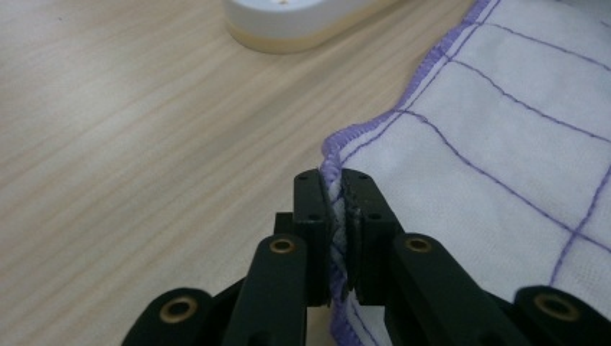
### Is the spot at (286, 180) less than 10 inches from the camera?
yes

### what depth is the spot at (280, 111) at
6 inches

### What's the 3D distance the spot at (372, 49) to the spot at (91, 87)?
6 inches

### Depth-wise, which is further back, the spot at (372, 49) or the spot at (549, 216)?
the spot at (372, 49)

